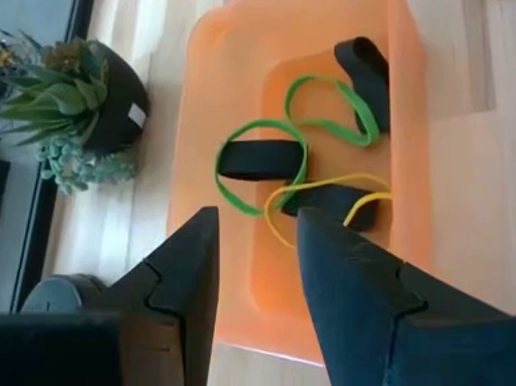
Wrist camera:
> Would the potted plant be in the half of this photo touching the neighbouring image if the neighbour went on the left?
Yes
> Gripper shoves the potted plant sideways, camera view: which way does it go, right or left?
Left
